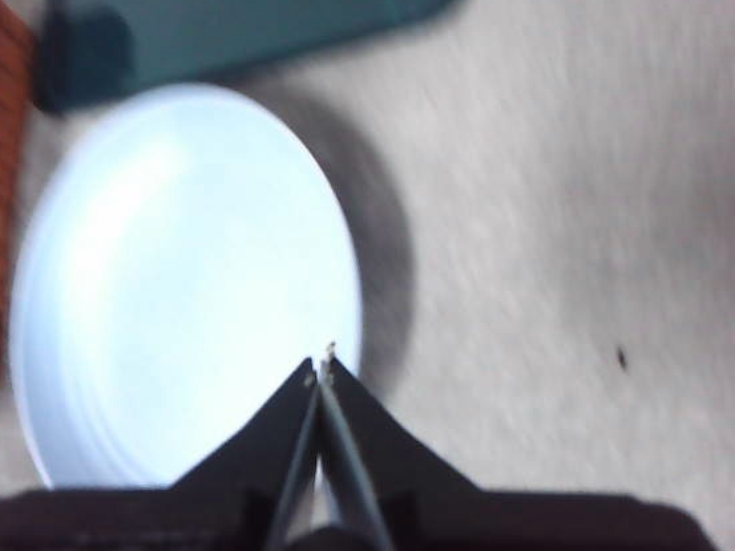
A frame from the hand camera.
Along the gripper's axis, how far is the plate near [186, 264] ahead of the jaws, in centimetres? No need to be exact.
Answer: 16 centimetres.
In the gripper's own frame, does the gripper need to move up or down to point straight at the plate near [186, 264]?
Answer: Down.
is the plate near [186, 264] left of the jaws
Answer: Yes.
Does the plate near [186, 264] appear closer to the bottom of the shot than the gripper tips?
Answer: No.
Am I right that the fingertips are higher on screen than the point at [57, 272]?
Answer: No.
